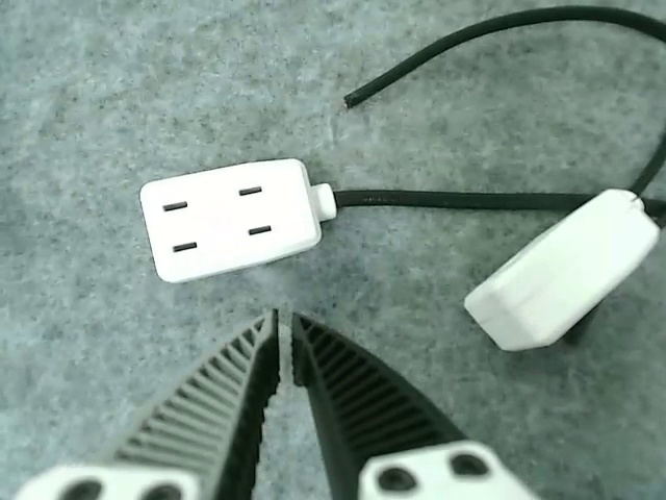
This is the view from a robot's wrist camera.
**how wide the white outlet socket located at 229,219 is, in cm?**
Approximately 2.9 centimeters.

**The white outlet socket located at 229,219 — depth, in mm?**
Approximately 137 millimeters.

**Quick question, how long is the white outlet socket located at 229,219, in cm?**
Approximately 5.6 centimeters.

